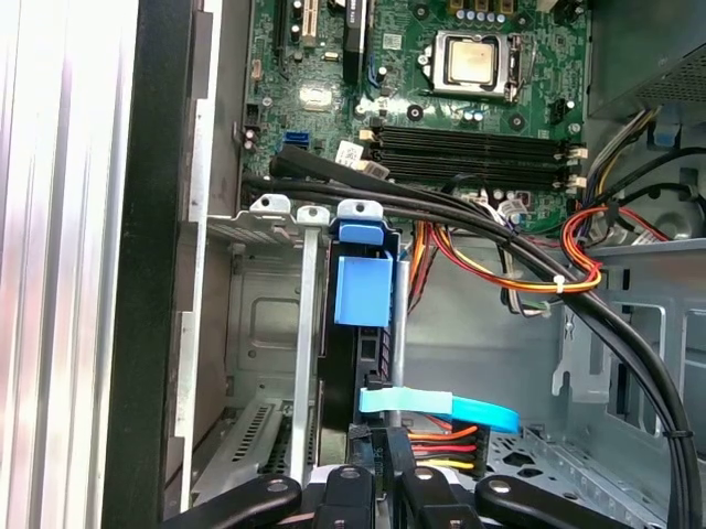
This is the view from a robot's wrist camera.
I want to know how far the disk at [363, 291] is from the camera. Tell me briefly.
The camera is separated from the disk at [363, 291] by 16.7 cm.
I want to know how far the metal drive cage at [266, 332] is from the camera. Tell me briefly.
The camera is separated from the metal drive cage at [266, 332] by 31.8 cm.
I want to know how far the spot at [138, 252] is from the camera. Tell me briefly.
The camera is separated from the spot at [138, 252] by 14.6 cm.
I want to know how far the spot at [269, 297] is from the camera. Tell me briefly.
The camera is separated from the spot at [269, 297] by 31.9 cm.
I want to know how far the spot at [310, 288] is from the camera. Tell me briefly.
The camera is separated from the spot at [310, 288] by 16.7 cm.
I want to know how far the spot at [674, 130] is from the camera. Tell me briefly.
The camera is separated from the spot at [674, 130] by 33.1 cm.
